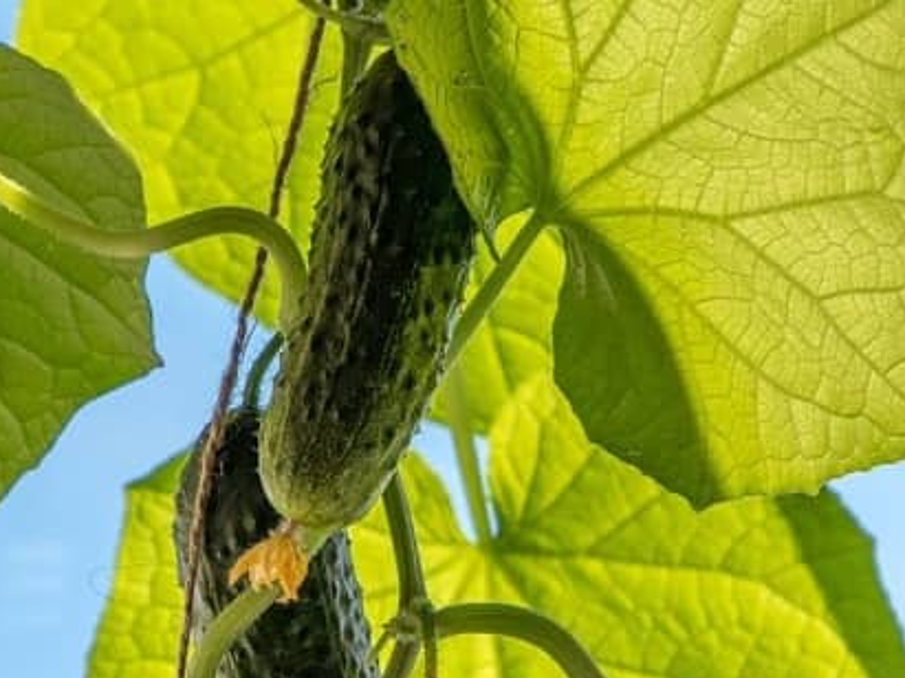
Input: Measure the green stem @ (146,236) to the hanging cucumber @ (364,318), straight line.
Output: 7.1cm
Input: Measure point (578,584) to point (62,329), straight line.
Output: 18.2cm
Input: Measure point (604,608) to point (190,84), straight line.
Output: 18.3cm
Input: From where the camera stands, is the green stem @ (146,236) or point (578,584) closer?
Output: the green stem @ (146,236)
